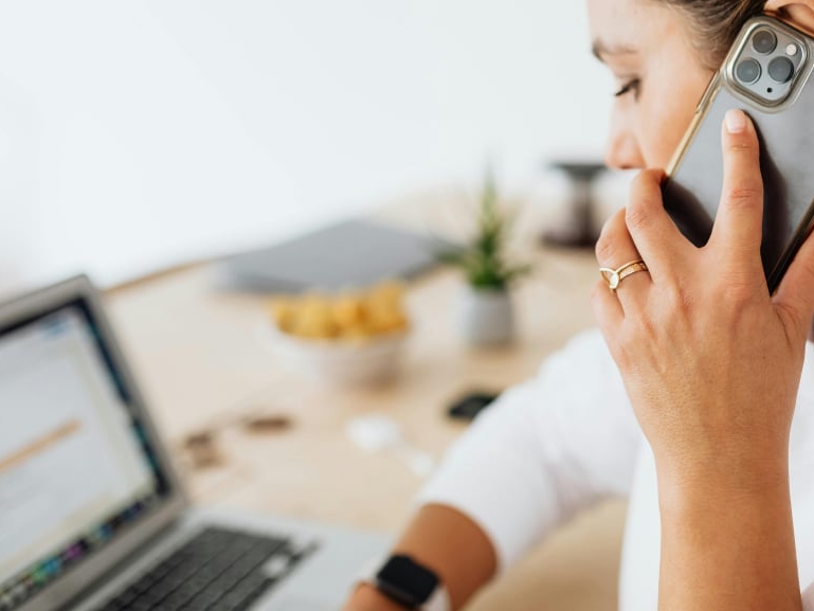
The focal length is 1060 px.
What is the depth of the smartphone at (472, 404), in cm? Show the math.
Edge pixels: (446, 415), (498, 395)
True span across the line of sight ≈ 6.9 cm
Apparent span = √((498 − 446)² + (415 − 395)²) = 56 px
Distance = focal length × true span ÷ apparent span = 1060 × 6.9 ÷ 56 = 130.6 cm
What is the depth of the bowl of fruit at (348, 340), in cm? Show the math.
Edge pixels: (270, 324), (410, 324)
True span across the line of sight ≈ 18.5 cm
Apparent span = 410 − 270 = 140 px
Distance = focal length × true span ÷ apparent span = 1060 × 18.5 ÷ 140 = 140.1 cm
